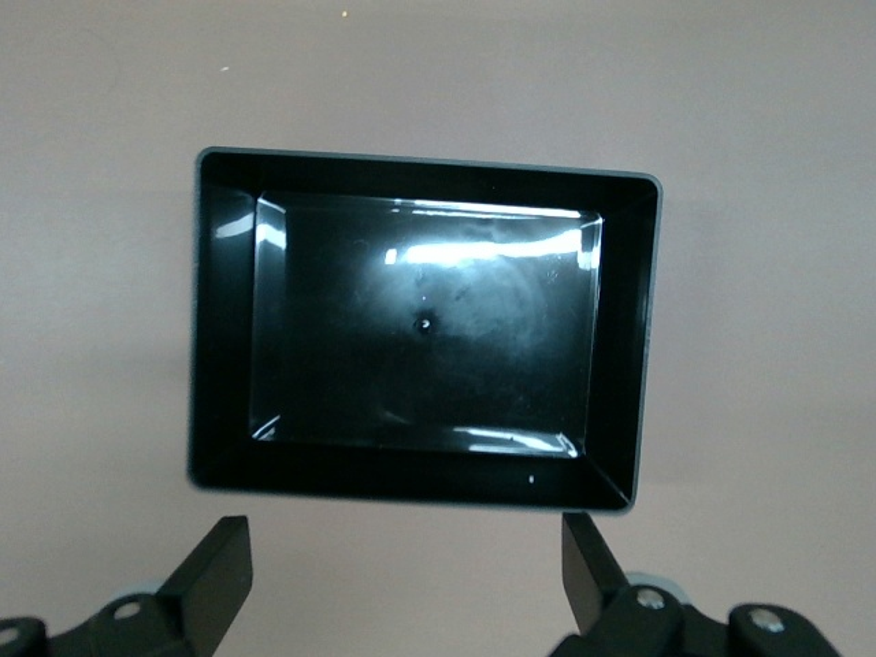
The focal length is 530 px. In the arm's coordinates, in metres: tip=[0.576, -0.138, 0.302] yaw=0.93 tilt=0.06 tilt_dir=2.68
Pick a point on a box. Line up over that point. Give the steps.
Box: at (426, 163)
Spot straight below the gripper: (430, 378)
Offset right in the picture ≈ 0.003 m
Offset up in the picture ≈ 0.160 m
Picture right, in the arm's axes = (cos(yaw), sin(yaw)) = (cos(0.93), sin(0.93)) = (0.598, 0.802)
Picture up, in the arm's axes = (-sin(yaw), cos(yaw)) = (-0.802, 0.598)
Move = offset right × picture right + offset up × picture up = 0.003 × (0.598, 0.802) + 0.160 × (-0.802, 0.598) = (-0.127, 0.098) m
New position = tip + move = (0.576, -0.138) + (-0.127, 0.098) = (0.449, -0.040) m
Distance to move = √((-0.127)² + 0.098²) = 0.160 m
Lined up already (within 0.02 m)? 0.160 ≥ 0.02, so no
